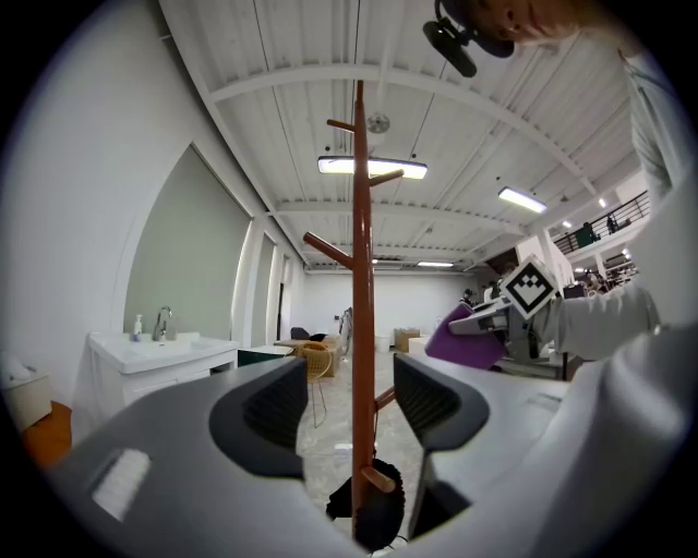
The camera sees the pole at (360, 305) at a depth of 0.23 metres.
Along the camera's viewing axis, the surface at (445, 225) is 3.00 metres out.
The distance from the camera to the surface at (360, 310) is 0.23 metres.
